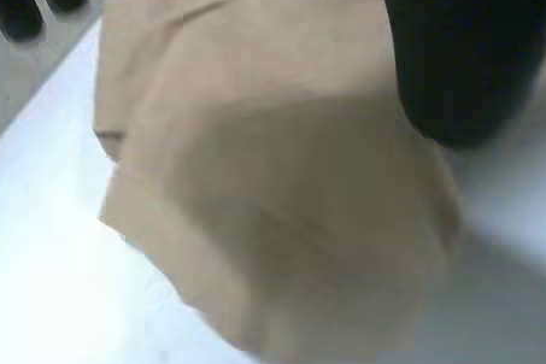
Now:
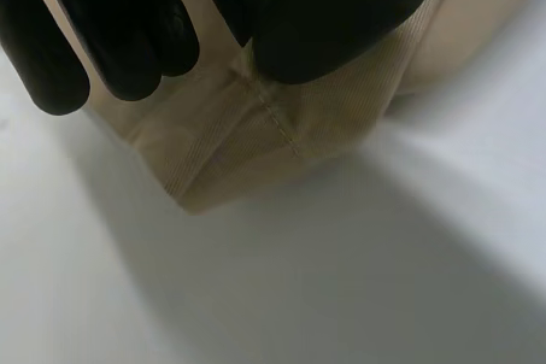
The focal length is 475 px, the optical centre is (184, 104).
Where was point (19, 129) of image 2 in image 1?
[181, 361]
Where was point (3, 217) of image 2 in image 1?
out of view
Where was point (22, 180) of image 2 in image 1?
out of view
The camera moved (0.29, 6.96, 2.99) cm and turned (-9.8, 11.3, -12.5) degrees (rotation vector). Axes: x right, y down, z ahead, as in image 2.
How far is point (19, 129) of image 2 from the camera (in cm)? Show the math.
In image 1: (181, 361)
Lens distortion: small
With the camera's turn undone = (181, 361) rotated by (9.8, -11.3, 12.5) degrees = (45, 254)
Parallax in y = 254 - 129 = 125 px
Pixels from centre = 254 - 104 = 150 px
Depth = (focal length * move down - pixels from centre * move ahead) / parallax = (475 * 6.96 - 150 * 2.99) / 125 = (3306 - 448.5) / 125 = 2857.5 / 125 = 22.9 cm
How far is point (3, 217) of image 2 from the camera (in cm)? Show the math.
In image 1: out of view, so can't triangulate
Depth ≈ 20.2 cm
